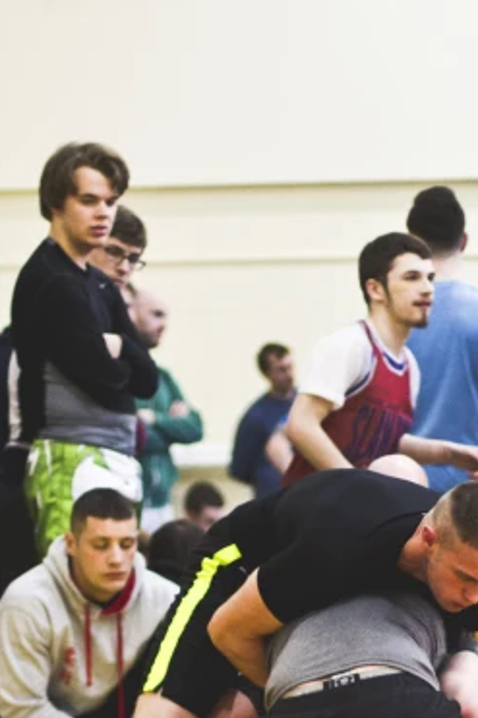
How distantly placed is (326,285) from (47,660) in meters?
10.1

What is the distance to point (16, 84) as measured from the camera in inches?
796

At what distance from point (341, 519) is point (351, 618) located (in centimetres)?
18

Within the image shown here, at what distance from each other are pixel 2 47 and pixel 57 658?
10547 millimetres

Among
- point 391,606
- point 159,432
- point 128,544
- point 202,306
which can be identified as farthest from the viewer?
point 202,306

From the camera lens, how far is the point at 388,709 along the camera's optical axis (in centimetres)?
614

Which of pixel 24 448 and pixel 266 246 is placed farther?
pixel 266 246

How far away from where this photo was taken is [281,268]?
65.7ft

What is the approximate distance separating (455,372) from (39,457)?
63.5 inches

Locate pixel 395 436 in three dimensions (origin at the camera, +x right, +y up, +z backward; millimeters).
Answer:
(395, -195, -9761)

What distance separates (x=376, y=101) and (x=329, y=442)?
10694 mm

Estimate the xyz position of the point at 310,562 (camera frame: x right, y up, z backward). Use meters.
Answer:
(0.12, -0.33, -6.26)

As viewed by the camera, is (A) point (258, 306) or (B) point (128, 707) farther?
(A) point (258, 306)

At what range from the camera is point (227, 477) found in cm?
1979

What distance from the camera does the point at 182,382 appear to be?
20.0 m

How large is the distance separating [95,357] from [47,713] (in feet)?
3.68

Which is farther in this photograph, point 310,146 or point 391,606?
point 310,146

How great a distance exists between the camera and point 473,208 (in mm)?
19842

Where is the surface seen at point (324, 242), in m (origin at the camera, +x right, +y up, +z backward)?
(0.44, 0.60, -20.03)

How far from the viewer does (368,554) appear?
20.5 feet

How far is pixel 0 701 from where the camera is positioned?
997 cm

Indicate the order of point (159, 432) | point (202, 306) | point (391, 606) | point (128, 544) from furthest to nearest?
point (202, 306)
point (159, 432)
point (128, 544)
point (391, 606)

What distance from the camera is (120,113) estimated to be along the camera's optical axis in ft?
65.9
